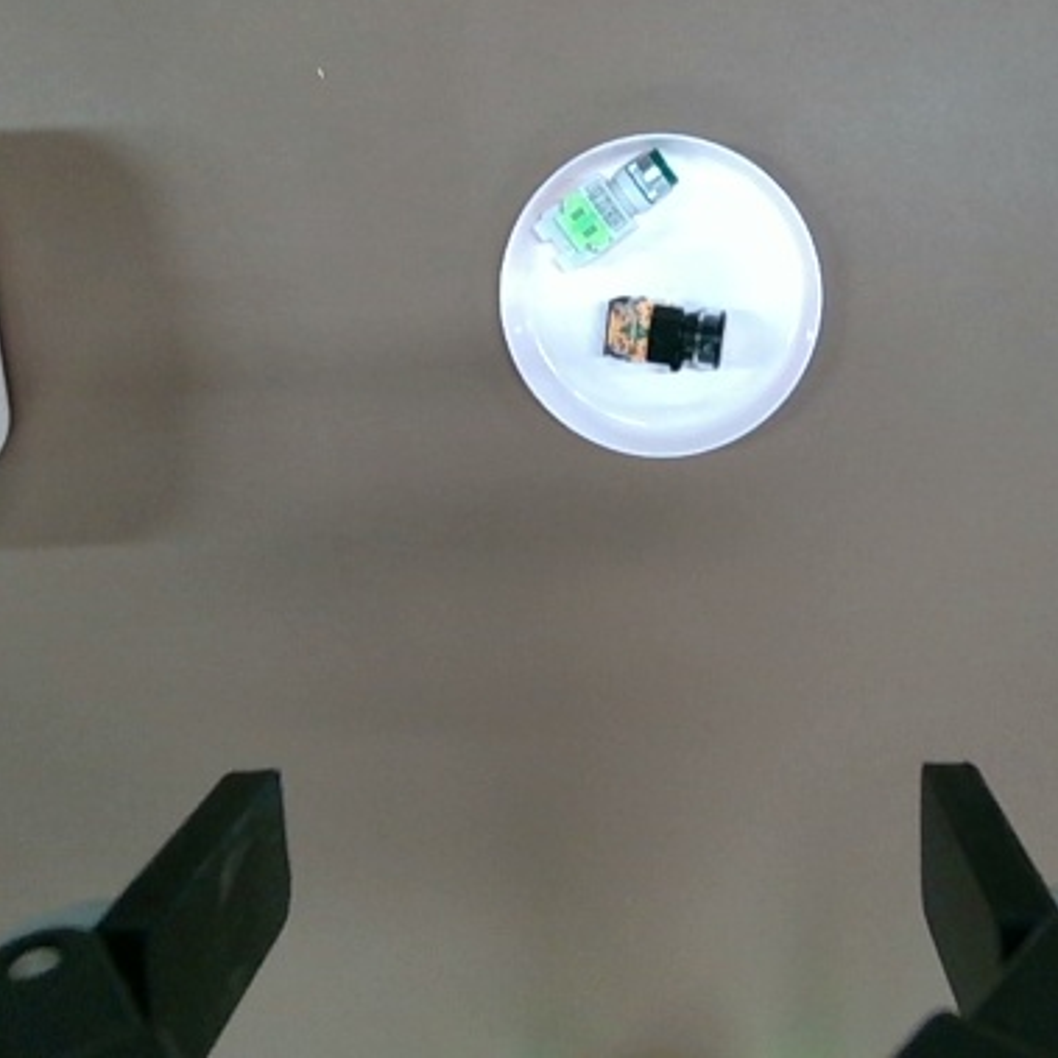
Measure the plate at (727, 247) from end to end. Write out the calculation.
True span ≈ 18.4 cm
Opposite edges: (661, 135), (661, 456)
Apparent span = 456 - 135 = 321 px
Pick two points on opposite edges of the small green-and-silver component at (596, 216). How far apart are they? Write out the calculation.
True span ≈ 7.8 cm
Opposite edges: (554, 244), (670, 167)
Apparent span = √((670 - 554)² + (244 - 167)²) = 139 px
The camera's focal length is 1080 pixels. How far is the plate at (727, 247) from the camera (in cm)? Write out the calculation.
Depth = focal length · true span / apparent span = 1080 · 18.4 / 321 = 61.9 cm
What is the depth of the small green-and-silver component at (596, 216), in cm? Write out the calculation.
Depth = focal length · true span / apparent span = 1080 · 7.8 / 139 = 60.6 cm
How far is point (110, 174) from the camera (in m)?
0.65
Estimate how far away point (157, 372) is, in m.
0.67
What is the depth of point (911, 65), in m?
0.60
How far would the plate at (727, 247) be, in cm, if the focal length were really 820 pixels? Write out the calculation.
Depth = focal length · true span / apparent span = 820 · 18.4 / 321 = 47.0 cm
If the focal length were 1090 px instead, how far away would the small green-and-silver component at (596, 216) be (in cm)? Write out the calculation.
Depth = focal length · true span / apparent span = 1090 · 7.8 / 139 = 61.2 cm
